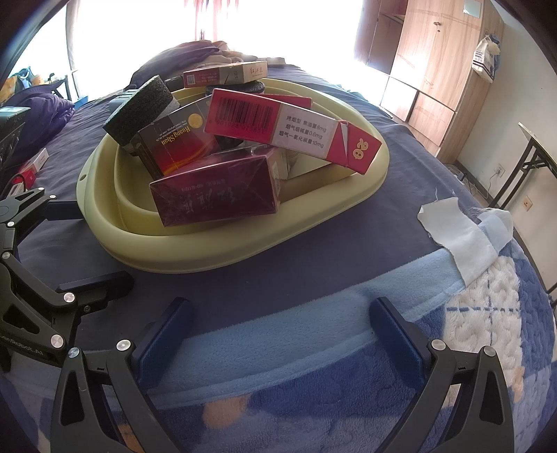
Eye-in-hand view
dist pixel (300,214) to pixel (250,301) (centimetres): 6.5
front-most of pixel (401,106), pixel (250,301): pixel (250,301)
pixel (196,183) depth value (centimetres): 9.2
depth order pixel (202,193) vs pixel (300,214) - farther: pixel (300,214)
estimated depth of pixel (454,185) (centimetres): 23.9
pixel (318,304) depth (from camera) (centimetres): 13.7
